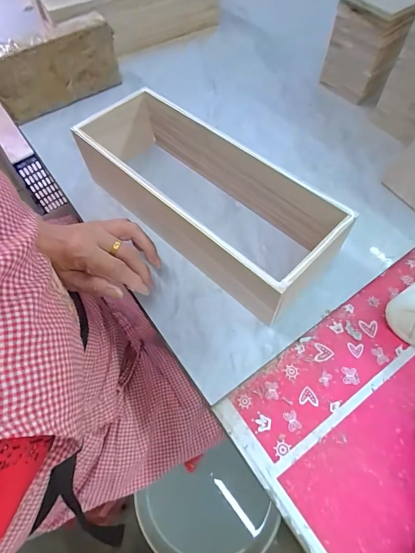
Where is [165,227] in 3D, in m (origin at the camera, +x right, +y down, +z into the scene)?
(-0.052, -0.061, 0.404)

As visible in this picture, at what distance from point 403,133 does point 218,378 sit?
472 millimetres

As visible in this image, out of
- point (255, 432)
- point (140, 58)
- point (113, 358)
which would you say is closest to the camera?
point (255, 432)

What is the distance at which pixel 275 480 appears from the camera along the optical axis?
0.30m

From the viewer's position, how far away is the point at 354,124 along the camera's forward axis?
52.2cm

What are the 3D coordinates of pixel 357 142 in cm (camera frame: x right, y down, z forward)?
(23.1, -20.6, 50.0)

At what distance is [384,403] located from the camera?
0.34 meters

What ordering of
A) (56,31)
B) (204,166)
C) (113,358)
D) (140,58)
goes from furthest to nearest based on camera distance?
1. (140,58)
2. (56,31)
3. (204,166)
4. (113,358)

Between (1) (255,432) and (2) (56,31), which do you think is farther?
(2) (56,31)

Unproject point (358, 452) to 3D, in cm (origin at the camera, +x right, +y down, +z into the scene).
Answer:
(14.5, 17.0, 31.2)

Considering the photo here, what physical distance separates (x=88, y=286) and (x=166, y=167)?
0.854 feet

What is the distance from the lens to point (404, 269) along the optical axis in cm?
41.6

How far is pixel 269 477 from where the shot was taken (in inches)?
11.93

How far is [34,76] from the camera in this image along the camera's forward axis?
0.51 meters

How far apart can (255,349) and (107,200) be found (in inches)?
11.79

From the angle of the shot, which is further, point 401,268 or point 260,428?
point 401,268

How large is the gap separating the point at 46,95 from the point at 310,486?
651 mm

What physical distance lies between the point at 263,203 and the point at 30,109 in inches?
16.60

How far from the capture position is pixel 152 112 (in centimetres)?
46.7

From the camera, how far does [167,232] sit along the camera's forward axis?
41.0 centimetres

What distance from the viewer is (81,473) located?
1.149ft

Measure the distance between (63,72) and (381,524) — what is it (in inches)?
28.43
